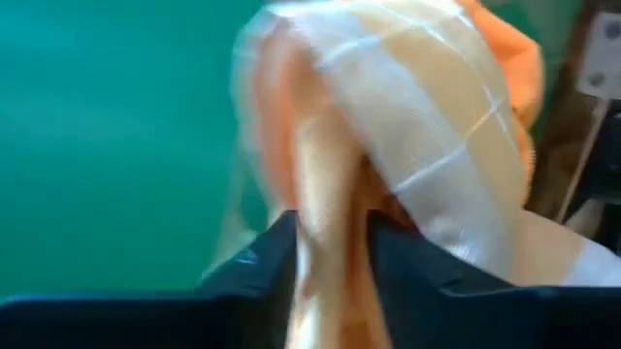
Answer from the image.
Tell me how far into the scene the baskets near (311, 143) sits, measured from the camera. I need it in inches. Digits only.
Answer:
not in frame
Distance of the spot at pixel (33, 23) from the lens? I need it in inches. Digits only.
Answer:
10.2
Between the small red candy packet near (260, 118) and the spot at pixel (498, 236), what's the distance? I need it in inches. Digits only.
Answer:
small red candy packet not visible
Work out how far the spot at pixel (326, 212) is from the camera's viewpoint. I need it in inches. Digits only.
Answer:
3.7
